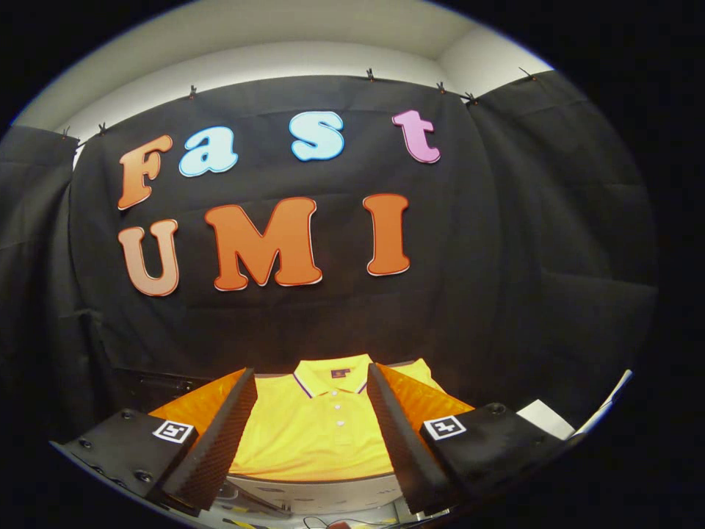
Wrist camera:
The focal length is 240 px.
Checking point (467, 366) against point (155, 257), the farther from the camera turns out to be point (467, 366).
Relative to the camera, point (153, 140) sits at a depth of 592 mm.
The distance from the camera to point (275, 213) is 742 mm.
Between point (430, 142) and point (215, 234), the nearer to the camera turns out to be point (215, 234).
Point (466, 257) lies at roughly 909 mm from the camera.
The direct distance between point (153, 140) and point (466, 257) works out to 1466 mm.
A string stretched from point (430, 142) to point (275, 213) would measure 731 mm.
